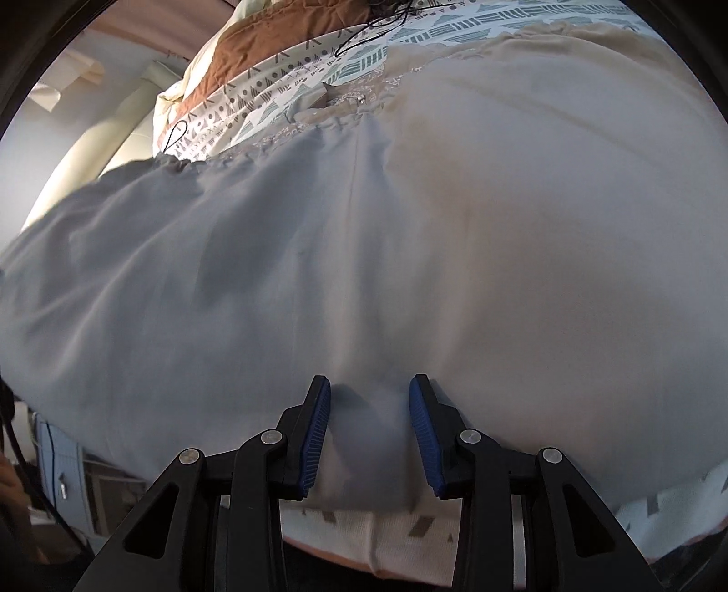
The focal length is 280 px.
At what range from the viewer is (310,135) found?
8.88 inches

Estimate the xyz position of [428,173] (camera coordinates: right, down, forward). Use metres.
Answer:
(0.035, -0.081, 0.147)

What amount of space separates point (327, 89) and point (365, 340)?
327 millimetres

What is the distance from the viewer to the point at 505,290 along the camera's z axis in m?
0.106

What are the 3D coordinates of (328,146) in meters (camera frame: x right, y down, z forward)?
(-0.034, -0.142, 0.210)

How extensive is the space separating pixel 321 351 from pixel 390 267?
53 mm

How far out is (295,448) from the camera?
74 millimetres

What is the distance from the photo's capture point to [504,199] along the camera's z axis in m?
0.115

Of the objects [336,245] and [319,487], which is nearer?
[319,487]

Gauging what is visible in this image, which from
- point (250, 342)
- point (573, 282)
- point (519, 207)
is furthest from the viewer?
point (250, 342)

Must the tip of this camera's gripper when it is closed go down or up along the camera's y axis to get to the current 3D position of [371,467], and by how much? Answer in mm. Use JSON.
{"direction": "down", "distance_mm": 31}

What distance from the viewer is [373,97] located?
8.63 inches

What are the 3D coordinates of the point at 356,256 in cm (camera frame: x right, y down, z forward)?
(-0.6, -3.0, 14.6)

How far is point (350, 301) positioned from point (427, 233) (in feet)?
0.169

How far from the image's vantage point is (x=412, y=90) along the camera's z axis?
0.587ft

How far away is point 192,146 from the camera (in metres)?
0.606

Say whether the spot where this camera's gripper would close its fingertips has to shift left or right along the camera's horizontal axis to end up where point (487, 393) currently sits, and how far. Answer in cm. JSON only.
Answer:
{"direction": "right", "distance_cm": 4.6}

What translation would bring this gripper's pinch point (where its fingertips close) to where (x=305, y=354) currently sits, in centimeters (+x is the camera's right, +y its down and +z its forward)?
(-3.3, -1.5, 0.9)

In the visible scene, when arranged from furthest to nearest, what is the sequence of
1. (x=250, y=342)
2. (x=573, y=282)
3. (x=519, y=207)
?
(x=250, y=342), (x=519, y=207), (x=573, y=282)

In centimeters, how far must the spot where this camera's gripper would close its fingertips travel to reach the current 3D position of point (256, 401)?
6.0

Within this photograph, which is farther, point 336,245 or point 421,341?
point 336,245

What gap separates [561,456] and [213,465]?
10.5cm

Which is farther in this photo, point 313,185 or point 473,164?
point 313,185

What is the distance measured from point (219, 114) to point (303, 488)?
0.854 meters

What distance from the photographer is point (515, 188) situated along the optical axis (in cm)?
11.2

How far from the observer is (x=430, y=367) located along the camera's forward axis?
113 mm

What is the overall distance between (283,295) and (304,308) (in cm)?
1.9
